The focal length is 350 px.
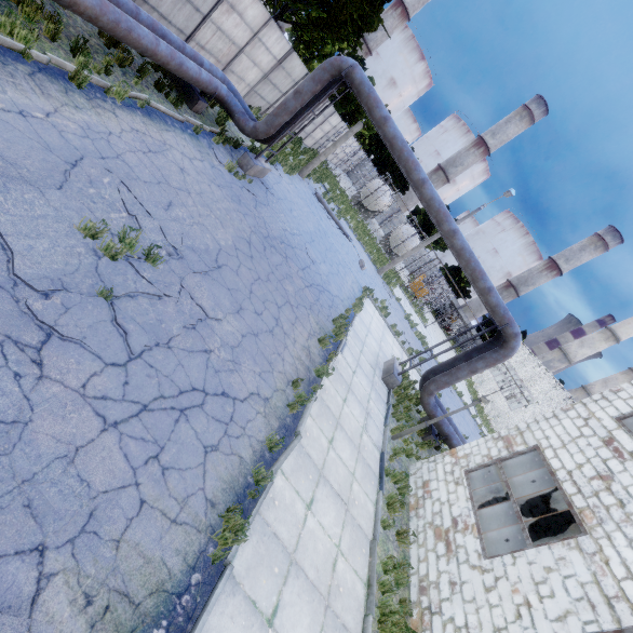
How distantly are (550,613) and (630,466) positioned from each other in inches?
142

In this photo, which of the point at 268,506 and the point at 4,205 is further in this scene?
the point at 268,506

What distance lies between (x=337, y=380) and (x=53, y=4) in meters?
11.8

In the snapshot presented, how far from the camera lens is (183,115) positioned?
11037 millimetres

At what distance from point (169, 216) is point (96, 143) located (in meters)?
1.83

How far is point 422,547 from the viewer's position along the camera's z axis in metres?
8.64

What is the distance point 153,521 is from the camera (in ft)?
13.3

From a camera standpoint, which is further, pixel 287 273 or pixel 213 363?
pixel 287 273

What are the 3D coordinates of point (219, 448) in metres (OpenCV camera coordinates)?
(-1.54, 2.11, 5.45)

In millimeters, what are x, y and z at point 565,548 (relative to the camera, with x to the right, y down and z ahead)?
(4886, 4550, 6747)

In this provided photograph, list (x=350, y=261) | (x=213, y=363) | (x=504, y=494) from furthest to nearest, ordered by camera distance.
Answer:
(x=350, y=261)
(x=504, y=494)
(x=213, y=363)

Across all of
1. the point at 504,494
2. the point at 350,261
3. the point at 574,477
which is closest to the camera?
the point at 574,477

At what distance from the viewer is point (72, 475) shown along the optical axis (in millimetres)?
3631

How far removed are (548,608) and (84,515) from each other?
7635 mm

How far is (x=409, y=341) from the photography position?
23799mm

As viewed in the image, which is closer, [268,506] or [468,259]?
[268,506]

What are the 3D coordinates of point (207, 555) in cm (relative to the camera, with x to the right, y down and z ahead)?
(-140, 308, 438)

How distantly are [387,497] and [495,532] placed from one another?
5179mm

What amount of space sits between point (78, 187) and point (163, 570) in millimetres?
5912

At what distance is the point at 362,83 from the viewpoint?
11.6m

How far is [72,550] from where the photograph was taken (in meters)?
3.31

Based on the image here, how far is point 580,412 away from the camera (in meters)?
9.51

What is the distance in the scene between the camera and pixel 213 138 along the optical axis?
12.4m
